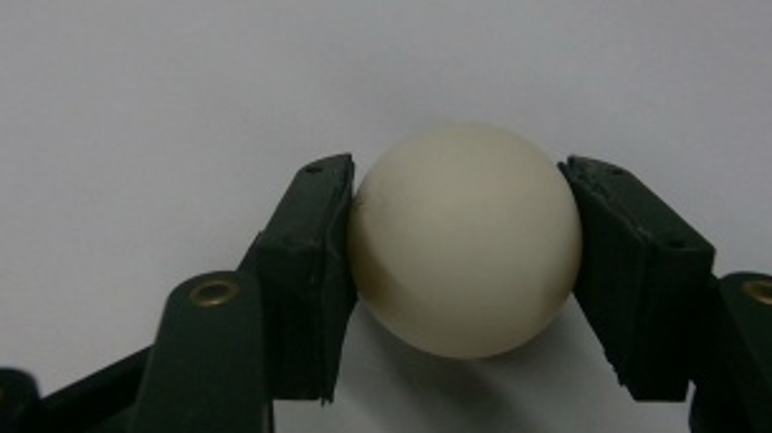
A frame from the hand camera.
Work out how far the white ball at column 464, row 236 is from the camera's viewpoint.
a) 7 cm
b) 4 cm
Answer: a
Would you say the white ball at column 464, row 236 is wider than 7 cm?
a) Yes
b) No
Answer: b
